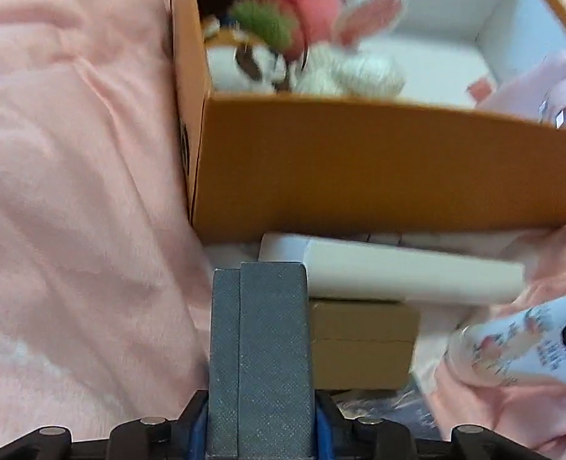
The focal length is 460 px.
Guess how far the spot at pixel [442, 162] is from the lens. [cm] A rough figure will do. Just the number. 22
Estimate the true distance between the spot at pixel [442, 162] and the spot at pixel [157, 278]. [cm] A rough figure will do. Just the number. 15
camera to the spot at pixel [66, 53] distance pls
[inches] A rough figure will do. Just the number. 10
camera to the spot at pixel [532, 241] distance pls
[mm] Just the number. 309
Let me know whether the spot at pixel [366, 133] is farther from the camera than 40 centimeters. no
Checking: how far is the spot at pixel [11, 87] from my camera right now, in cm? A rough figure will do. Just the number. 19
